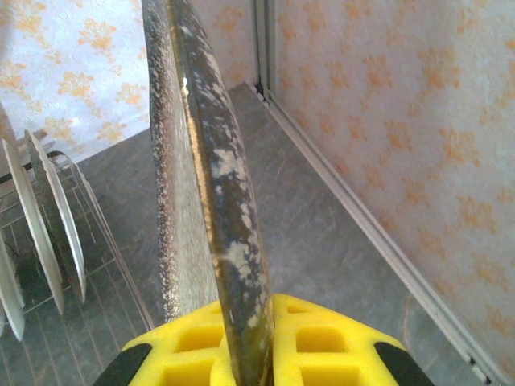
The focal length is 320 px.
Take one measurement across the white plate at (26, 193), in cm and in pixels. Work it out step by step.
Actual size: about 20.8 cm
Opposite edges: (8, 144), (63, 303)
Size in pixels = sqrt((63 - 8)^2 + (303 - 144)^2) = 168 px
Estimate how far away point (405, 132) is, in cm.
42.8
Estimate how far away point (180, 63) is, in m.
0.061
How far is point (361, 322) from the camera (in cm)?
48.8
